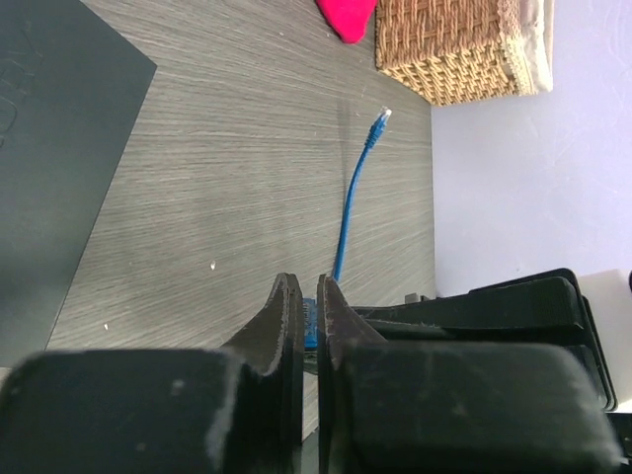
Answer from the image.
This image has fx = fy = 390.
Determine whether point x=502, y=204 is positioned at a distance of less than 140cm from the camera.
yes
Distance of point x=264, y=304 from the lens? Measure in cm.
approximately 11cm
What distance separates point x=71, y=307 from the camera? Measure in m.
approximately 0.19m
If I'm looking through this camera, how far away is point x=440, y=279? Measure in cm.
approximately 74cm
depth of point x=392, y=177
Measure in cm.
approximately 53cm
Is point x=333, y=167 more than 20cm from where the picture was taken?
yes
